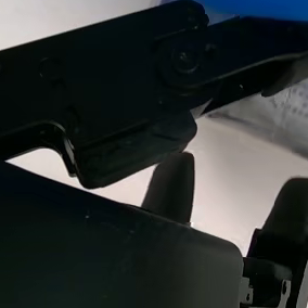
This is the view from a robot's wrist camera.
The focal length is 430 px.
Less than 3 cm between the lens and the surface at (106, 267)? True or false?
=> false
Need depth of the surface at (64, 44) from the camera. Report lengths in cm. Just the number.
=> 8.1
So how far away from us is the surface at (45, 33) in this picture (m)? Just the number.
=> 0.216
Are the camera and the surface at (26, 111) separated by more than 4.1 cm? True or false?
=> true
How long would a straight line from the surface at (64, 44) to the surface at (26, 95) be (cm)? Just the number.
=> 1.2
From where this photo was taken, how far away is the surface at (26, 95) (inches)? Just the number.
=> 3.1
